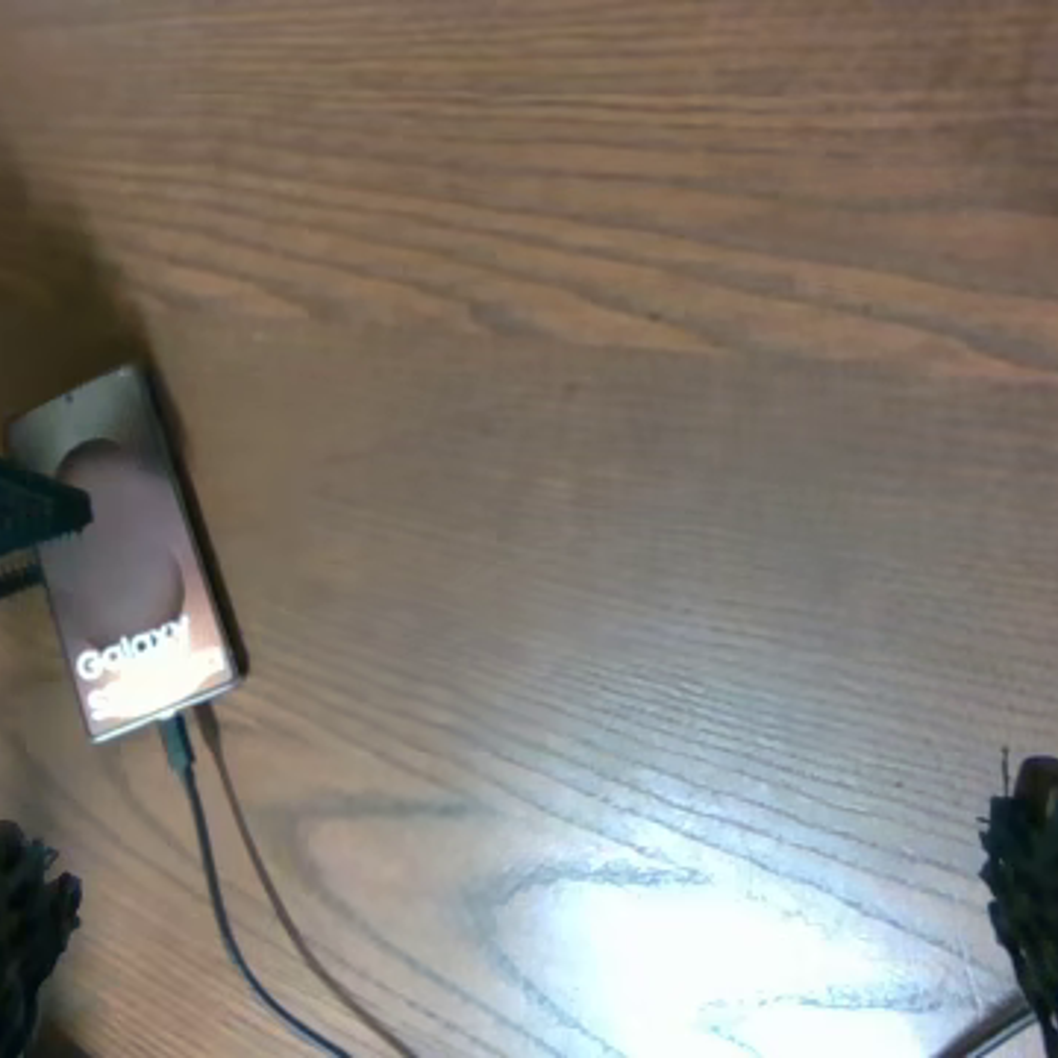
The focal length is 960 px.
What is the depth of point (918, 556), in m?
0.298
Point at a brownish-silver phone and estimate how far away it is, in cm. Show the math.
Pixel: (148, 645)
Opposite edges: (72, 391), (167, 713)
Apparent span = √((167 - 72)² + (713 - 391)²) = 336 px
True span ≈ 16.2 cm
Depth = focal length · true span / apparent span = 960 · 16.2 / 336 = 46.3 cm
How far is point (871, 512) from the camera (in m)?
0.305
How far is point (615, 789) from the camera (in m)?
0.342
